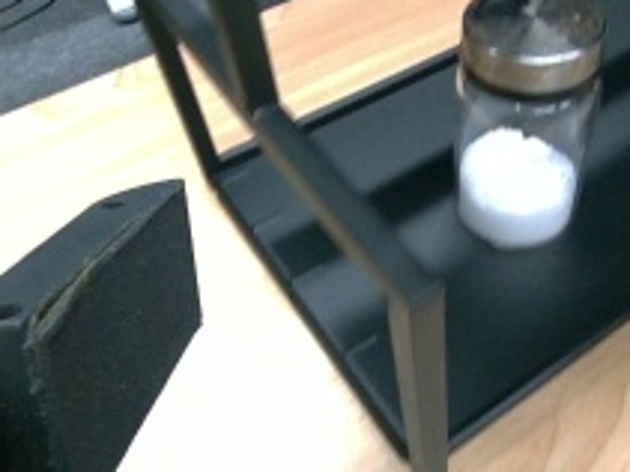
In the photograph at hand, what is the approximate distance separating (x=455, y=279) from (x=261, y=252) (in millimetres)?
90

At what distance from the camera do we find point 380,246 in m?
0.15

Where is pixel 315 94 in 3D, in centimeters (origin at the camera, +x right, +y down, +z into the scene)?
(0.1, -8.6, 39.6)

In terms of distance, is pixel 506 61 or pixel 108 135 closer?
pixel 506 61

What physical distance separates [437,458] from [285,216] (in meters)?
0.14

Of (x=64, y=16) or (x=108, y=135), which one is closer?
(x=108, y=135)

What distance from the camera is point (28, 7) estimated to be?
2149 millimetres

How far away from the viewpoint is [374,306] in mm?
265

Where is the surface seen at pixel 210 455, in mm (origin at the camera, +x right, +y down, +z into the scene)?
(-37, 82, 254)

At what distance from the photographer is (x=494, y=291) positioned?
0.860 ft

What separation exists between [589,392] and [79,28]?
6.795 feet

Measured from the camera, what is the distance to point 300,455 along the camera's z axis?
0.25 m

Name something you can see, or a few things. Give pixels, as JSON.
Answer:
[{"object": "small glass jar", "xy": [529, 120]}]

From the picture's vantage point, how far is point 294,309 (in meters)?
0.29

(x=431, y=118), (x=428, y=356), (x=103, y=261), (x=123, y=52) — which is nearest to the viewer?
(x=103, y=261)

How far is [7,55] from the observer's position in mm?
1970

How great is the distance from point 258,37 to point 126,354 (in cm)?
9.6

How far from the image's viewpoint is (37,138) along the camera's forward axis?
387mm
